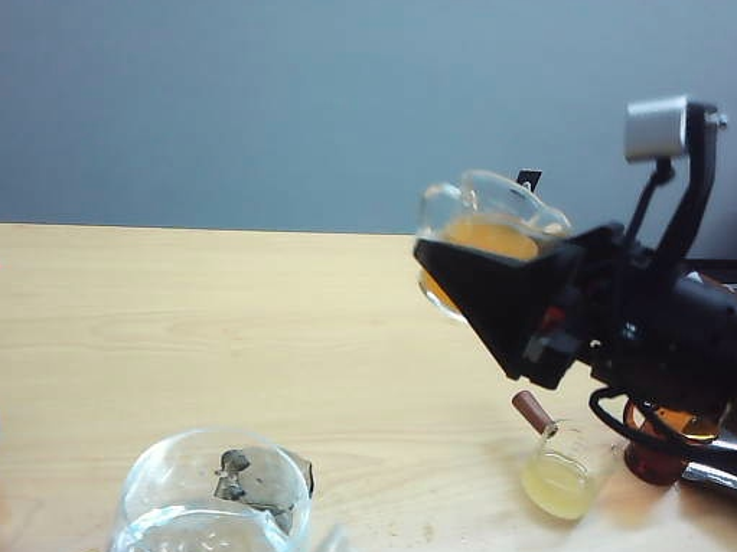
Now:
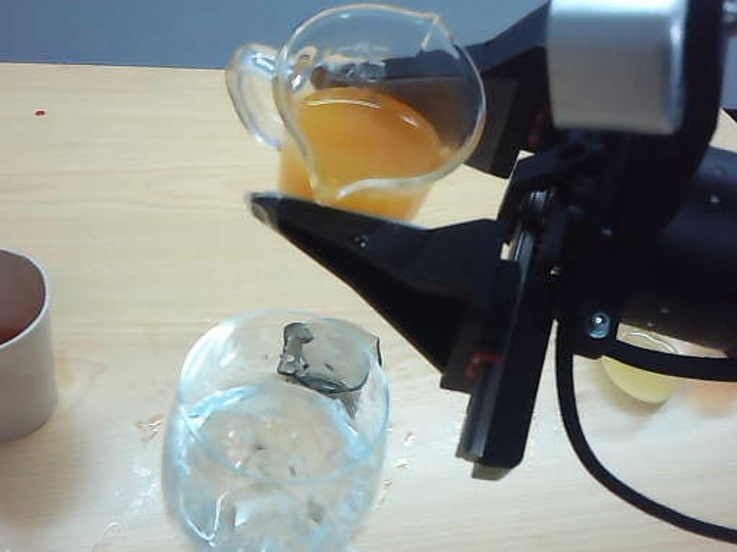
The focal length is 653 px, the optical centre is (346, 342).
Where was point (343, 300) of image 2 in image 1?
[279, 431]
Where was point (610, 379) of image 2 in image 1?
[529, 497]
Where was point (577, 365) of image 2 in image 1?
[499, 486]
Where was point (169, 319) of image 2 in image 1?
[110, 454]
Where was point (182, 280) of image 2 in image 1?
[124, 416]
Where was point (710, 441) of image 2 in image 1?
out of view
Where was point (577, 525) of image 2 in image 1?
out of view
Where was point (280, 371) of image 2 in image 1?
[213, 484]
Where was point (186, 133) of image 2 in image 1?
[133, 283]
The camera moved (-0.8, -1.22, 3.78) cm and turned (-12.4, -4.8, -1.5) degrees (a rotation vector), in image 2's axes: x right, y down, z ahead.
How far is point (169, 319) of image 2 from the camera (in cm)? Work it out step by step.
In image 1: (110, 454)
Lens distortion: small
Corrected for the turn = (110, 454) rotated by (12.4, 4.8, 1.5) degrees = (172, 305)
Disparity in y = 305 − 319 = -14 px
Pixels from centre = 305 − 342 = -37 px
Depth = (focal length × move down − pixels from centre × move ahead) ÷ disparity = (653 × (-1.22) − (-37) × 3.78) ÷ (-14) = (-796.66 − (-139.86)) ÷ (-14) = -656.8 ÷ (-14) = 46.9 cm
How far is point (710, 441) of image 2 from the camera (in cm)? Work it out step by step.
In image 1: out of view, so can't triangulate
Depth by eye ≈ 48.3 cm
